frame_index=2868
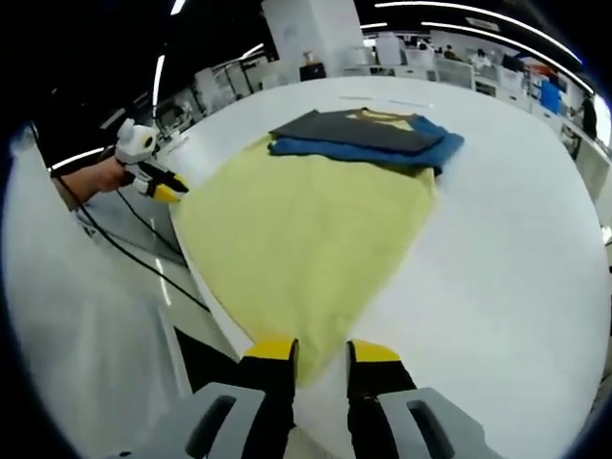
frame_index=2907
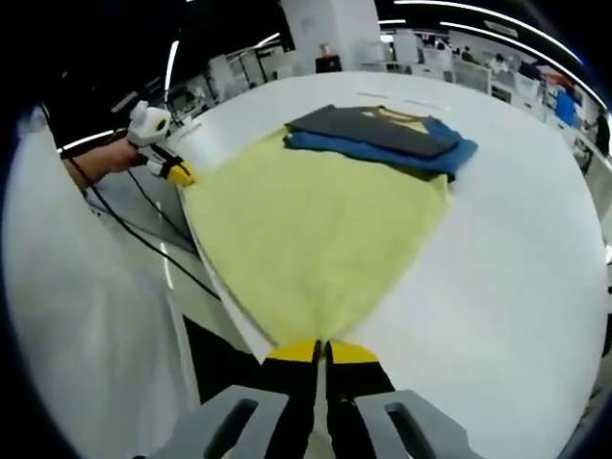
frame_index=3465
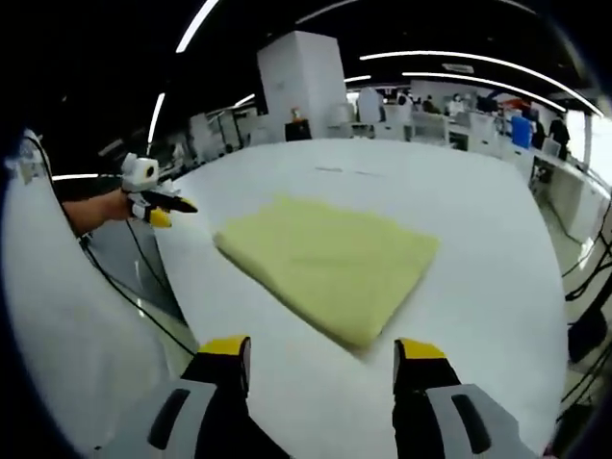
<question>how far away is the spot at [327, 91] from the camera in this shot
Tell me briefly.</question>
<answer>About 105.8 inches from the camera.</answer>
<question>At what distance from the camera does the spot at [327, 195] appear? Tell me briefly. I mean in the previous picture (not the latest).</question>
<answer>Approximately 8.3 inches.</answer>
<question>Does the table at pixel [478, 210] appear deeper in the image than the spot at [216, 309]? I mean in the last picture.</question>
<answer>Yep.</answer>
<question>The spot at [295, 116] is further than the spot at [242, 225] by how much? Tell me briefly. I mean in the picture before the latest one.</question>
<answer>9.1 inches.</answer>
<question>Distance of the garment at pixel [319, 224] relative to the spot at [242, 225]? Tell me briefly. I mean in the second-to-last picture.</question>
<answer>Approximately 3.4 inches.</answer>
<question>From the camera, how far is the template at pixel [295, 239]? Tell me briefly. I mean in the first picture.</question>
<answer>7.0 inches, roughly.</answer>
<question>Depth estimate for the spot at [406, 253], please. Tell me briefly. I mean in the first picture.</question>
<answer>Around 5.4 inches.</answer>
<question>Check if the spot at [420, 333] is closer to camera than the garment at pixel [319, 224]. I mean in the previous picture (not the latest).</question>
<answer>Yep.</answer>
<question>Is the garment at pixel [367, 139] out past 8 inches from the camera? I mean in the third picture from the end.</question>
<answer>Yep.</answer>
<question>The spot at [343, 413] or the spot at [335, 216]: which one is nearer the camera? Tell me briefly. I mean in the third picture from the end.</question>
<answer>The spot at [343, 413].</answer>
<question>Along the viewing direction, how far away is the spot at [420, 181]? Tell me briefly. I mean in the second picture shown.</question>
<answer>Maybe 7.5 inches.</answer>
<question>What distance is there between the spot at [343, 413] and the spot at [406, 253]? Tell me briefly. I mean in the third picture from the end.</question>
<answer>About 4.6 inches, straight-line.</answer>
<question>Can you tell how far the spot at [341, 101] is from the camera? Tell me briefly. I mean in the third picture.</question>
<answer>Around 114.0 inches.</answer>
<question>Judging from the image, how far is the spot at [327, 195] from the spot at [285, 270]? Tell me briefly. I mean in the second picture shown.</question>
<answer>Around 3.7 inches, point to point.</answer>
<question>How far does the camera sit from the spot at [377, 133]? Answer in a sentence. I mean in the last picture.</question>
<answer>It's about 87.2 inches away.</answer>
